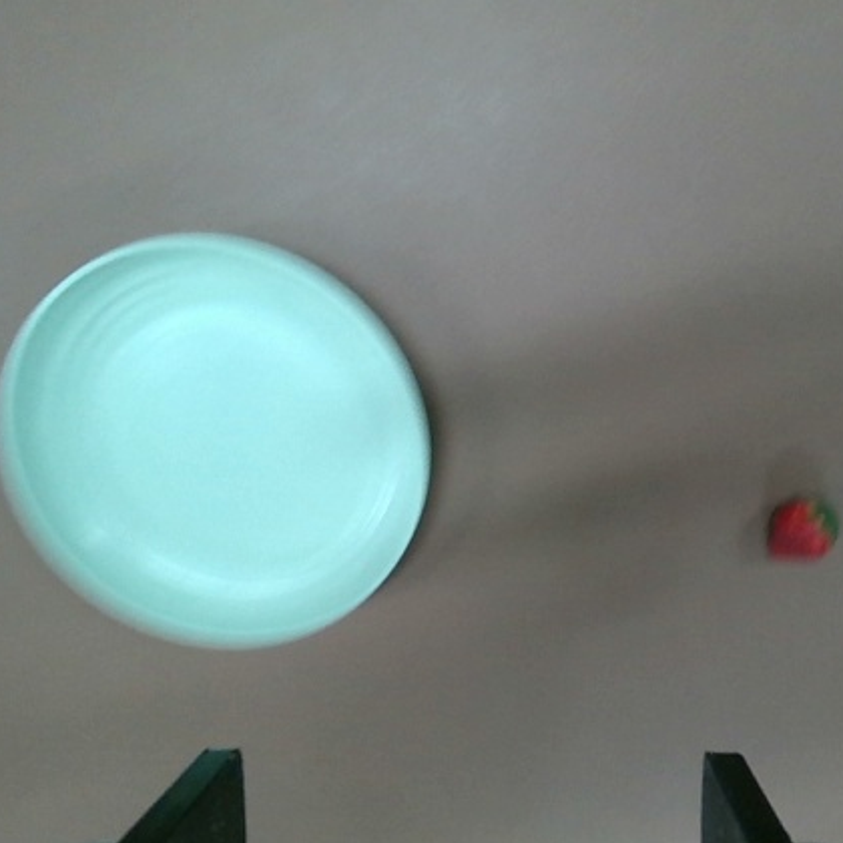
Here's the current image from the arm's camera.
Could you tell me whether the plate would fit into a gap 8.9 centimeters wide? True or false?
false

